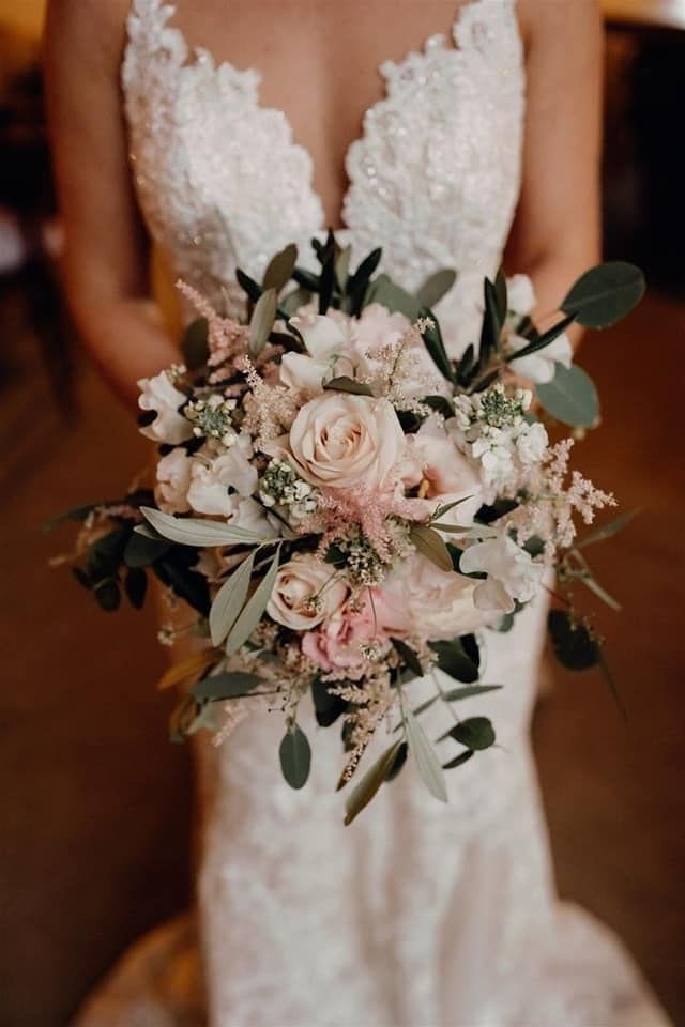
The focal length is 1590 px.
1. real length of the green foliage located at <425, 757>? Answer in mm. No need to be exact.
About 66 millimeters
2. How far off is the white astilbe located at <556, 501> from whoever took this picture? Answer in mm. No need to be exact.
About 1009 millimeters
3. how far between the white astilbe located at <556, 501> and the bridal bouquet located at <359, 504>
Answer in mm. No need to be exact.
About 135 millimeters
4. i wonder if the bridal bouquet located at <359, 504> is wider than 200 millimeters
Yes
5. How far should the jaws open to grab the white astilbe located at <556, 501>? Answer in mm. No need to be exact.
About 51 millimeters
